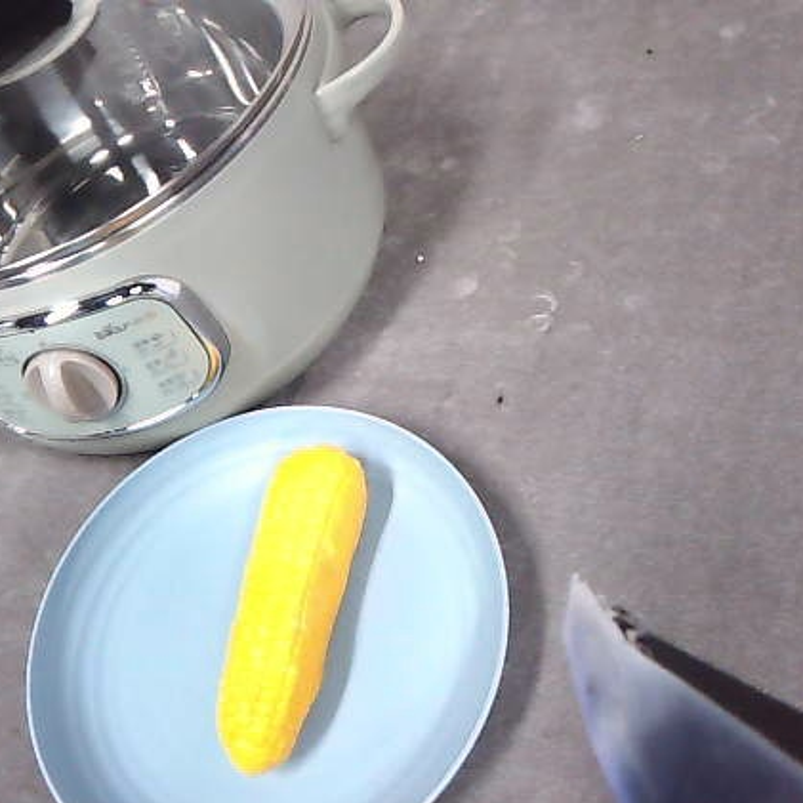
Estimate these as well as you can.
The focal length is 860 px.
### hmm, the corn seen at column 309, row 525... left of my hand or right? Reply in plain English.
Right, as far as I can tell.

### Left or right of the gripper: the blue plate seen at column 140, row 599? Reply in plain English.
My answer: left.

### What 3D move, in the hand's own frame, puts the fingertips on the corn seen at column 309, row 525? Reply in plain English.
In gripper coordinates, the offset from the fingertips to the corn seen at column 309, row 525 is 1.4 cm right, 7.5 cm down and 18.9 cm forward.

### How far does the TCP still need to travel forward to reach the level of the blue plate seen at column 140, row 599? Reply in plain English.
It's 21.9 cm.

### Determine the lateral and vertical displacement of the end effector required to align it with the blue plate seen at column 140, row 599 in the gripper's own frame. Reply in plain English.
The gripper should go 6.0 cm left and 12.6 cm down.

